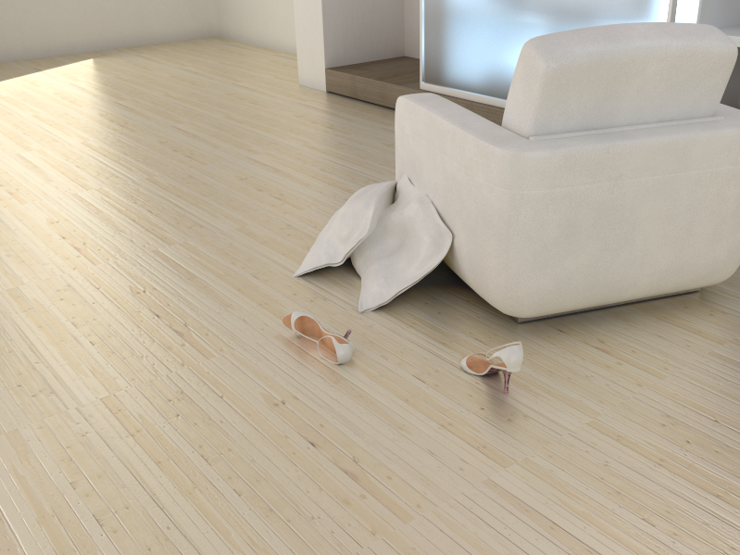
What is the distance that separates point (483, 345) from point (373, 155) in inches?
81.4

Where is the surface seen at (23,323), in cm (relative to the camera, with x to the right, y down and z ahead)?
(-110, 15, 263)

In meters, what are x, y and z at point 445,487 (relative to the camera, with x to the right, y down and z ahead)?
(0.17, 0.47, 1.83)

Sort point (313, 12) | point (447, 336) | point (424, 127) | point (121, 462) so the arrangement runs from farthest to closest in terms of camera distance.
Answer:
point (313, 12), point (424, 127), point (447, 336), point (121, 462)

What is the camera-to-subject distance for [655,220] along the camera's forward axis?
2.39 m

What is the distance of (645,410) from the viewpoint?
2.08 meters

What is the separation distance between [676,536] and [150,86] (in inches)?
209

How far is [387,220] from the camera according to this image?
2.85 metres

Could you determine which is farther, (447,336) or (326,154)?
(326,154)

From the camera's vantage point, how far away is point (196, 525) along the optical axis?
1.74 m

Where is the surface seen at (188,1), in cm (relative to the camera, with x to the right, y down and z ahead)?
(-177, -269, 806)

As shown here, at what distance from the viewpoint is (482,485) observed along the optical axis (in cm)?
183

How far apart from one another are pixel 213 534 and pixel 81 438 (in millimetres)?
527

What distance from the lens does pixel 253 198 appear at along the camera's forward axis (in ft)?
12.1

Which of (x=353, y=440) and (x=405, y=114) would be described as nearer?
(x=353, y=440)

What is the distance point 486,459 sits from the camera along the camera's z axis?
75.4 inches

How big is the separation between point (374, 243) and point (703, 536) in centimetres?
151

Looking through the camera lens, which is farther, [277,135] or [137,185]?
[277,135]

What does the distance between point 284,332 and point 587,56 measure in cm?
118

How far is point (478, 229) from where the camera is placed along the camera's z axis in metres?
2.42

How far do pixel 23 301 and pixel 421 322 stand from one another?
1345mm

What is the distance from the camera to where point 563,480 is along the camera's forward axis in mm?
1835

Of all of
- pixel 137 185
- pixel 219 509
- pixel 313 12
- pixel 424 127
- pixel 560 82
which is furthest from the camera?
pixel 313 12
